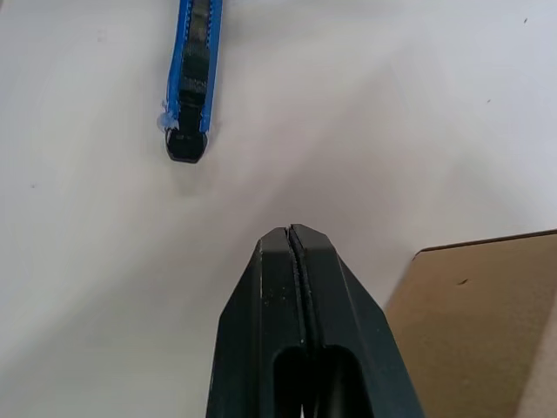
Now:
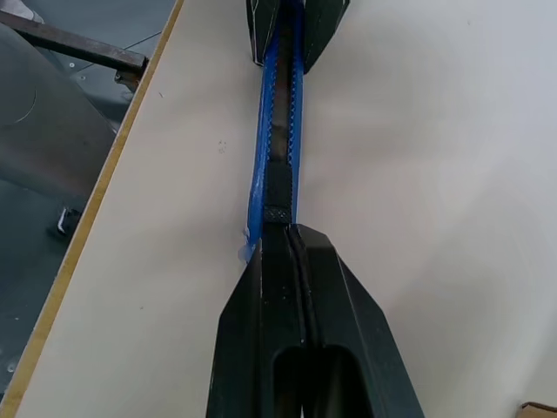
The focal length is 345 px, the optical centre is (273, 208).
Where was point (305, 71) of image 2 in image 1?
out of view
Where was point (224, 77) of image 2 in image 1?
out of view
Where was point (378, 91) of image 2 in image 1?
out of view
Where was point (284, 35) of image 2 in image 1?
out of view
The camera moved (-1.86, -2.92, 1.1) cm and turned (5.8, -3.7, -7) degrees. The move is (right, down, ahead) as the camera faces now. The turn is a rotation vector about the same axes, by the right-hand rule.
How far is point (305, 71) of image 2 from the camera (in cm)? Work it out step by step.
Match in image 1: out of view, so can't triangulate
Depth ≈ 12.8 cm
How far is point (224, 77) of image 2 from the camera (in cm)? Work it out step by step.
Match in image 1: out of view, so can't triangulate
Depth ≈ 12.6 cm
